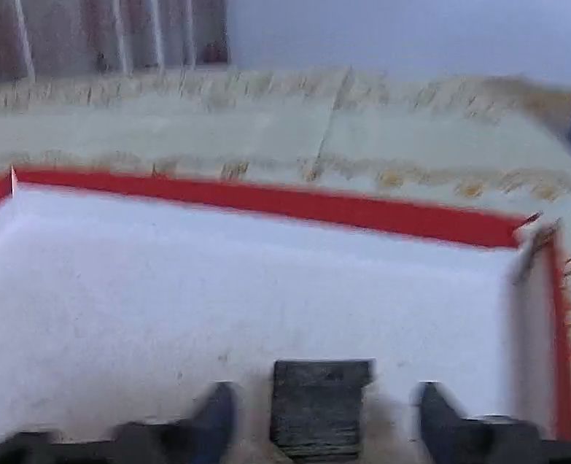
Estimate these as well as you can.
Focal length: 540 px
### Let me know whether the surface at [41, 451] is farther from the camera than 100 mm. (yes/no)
No.

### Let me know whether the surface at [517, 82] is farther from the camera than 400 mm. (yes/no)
Yes.

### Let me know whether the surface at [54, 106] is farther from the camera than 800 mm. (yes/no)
No.

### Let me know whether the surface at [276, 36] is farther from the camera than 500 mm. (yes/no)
Yes.

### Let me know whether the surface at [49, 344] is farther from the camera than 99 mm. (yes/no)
Yes.

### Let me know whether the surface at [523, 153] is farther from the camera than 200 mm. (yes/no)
Yes.

